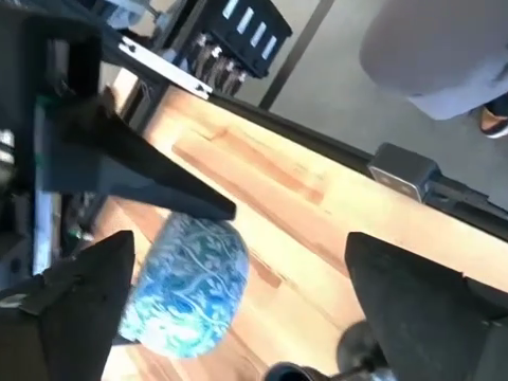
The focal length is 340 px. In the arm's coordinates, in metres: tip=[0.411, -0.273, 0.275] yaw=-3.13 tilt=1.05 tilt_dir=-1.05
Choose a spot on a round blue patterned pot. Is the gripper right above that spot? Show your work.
Round blue patterned pot: at (188, 290)
Going straight down, the gripper lands at: (431, 333)
Gap right in the picture ≈ -0.027 m
Gap up in the picture ≈ -0.008 m (as if seen from straight overhead; perspective puts the point's pixel above the landing spot)
Picture right, in the arm's axes = (cos(yaw), sin(yaw)) = (cos(-3.13), sin(-3.13)) = (-1.000, -0.012)
Picture up, in the arm's axes = (-sin(yaw), cos(yaw)) = (0.012, -1.000)
Move = gap right × picture right + gap up × picture up = -0.027 × (-1.000, -0.012) + (-0.008) × (0.012, -1.000) = (0.027, 0.008) m
Target = tip + move = (0.411, -0.273) + (0.027, 0.008) = (0.438, -0.265) m
Distance to move = √(0.027² + 0.008²) = 0.028 m
Lined up (within 0.02 m)? 0.028 ≥ 0.02, so no
